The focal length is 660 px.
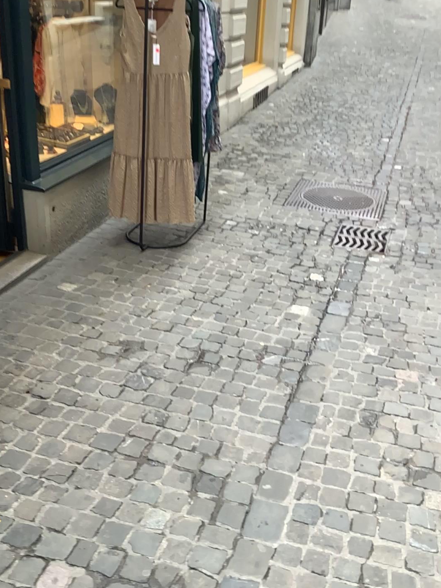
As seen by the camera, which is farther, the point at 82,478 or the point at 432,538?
the point at 82,478

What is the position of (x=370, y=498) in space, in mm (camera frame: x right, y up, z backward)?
(525, -713, -2346)

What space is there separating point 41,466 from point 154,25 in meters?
2.62

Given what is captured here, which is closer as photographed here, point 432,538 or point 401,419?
point 432,538

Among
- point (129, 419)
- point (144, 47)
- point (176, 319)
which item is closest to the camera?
point (129, 419)

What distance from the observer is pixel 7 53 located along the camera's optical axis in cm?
362

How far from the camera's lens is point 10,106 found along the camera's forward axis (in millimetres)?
3734

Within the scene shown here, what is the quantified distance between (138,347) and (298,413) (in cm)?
86

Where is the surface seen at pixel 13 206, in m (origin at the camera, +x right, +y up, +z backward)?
(-1.23, 0.52, -3.97)

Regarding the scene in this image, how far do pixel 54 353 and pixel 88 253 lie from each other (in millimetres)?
1259

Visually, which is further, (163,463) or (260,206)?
(260,206)

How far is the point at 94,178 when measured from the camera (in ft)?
14.2

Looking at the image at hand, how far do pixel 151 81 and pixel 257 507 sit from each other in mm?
2664

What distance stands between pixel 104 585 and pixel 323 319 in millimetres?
1982

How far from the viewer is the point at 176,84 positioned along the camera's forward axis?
4008mm

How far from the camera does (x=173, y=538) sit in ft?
7.06

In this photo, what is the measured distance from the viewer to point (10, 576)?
1997 mm

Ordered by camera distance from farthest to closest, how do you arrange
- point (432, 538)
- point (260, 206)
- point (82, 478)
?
point (260, 206), point (82, 478), point (432, 538)

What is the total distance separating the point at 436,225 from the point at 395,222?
311mm

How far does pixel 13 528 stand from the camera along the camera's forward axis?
84.8 inches

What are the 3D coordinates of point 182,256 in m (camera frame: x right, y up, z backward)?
(-0.24, 0.24, -4.23)

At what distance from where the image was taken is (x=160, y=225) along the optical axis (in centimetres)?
430

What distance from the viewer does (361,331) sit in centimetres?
352
